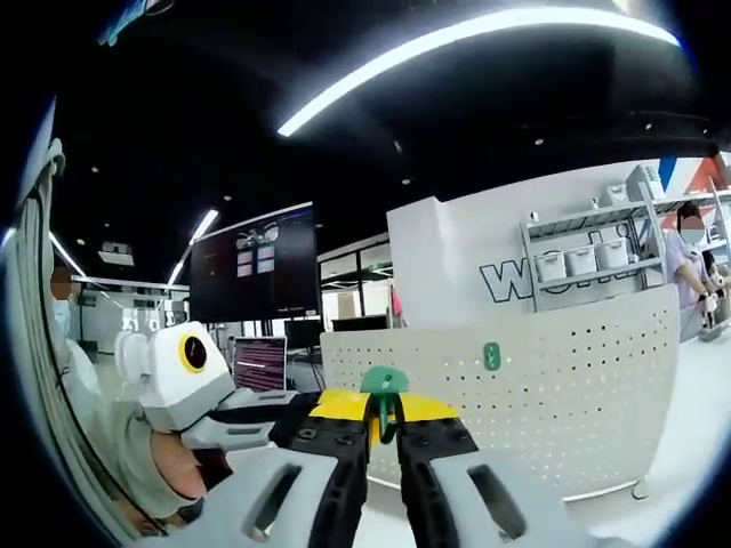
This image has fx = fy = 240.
- I need to know: is the spot at 407,312 over 1 metre from the camera? (yes/no)
- yes
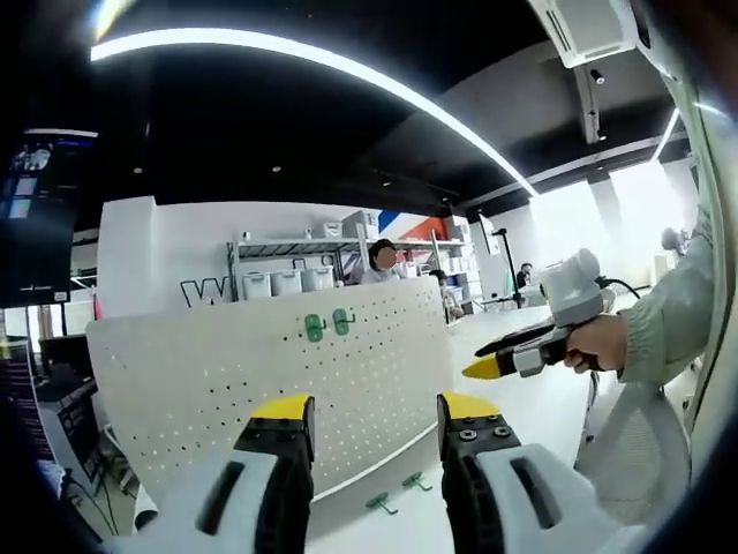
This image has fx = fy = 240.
- I need to know: is the spot at 196,263 over 3 metres from the camera? (yes/no)
- no
